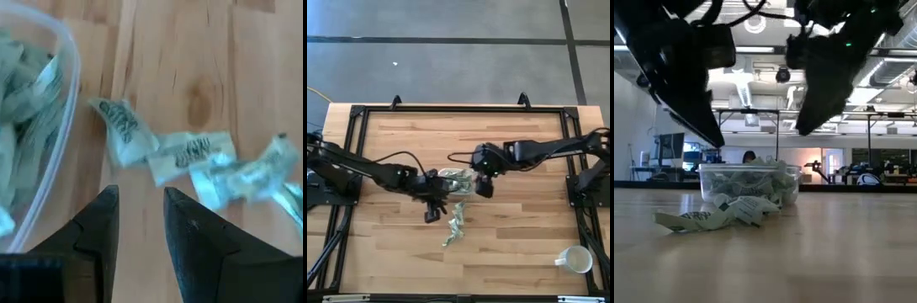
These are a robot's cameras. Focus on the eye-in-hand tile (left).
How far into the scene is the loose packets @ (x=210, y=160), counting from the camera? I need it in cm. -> 18.1 cm or so.
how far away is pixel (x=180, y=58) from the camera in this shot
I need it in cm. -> 21.6 cm, roughly.
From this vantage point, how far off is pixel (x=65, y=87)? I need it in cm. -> I'd say 18.3 cm.
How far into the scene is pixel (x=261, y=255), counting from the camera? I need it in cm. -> Approximately 6.1 cm.
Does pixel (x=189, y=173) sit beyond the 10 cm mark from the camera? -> yes
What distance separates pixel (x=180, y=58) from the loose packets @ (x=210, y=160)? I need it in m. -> Roughly 0.087 m.
